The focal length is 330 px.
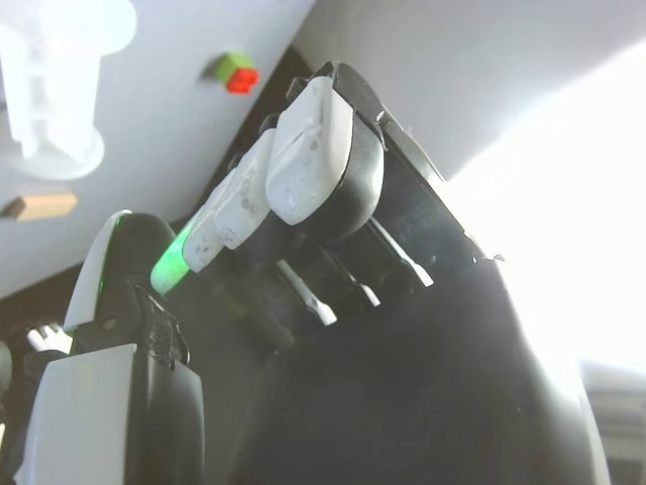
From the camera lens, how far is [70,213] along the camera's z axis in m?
0.47

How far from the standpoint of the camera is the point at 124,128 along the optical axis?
0.38 meters

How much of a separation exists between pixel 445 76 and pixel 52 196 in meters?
0.54

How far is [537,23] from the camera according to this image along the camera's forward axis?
39.8 cm

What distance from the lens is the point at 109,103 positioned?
32.5 centimetres

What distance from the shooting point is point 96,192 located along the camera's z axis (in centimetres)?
45.8

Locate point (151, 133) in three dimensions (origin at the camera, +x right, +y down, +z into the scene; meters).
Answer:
(-0.244, -0.151, 0.419)

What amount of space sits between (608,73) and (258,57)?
0.44 meters

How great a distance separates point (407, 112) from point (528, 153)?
18.8cm

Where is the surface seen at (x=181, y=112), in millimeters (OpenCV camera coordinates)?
(-206, -178, 419)

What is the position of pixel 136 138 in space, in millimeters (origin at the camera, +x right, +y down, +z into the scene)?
(-256, -141, 407)

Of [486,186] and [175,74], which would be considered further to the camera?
[486,186]

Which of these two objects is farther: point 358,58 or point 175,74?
point 358,58

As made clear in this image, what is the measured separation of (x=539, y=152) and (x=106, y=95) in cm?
54.2

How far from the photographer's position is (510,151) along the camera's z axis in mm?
483

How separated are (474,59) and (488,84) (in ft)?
0.12

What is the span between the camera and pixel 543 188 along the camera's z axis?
496 millimetres

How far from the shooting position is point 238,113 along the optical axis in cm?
51.1

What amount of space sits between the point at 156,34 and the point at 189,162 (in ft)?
0.94

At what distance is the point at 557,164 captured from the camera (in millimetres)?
478
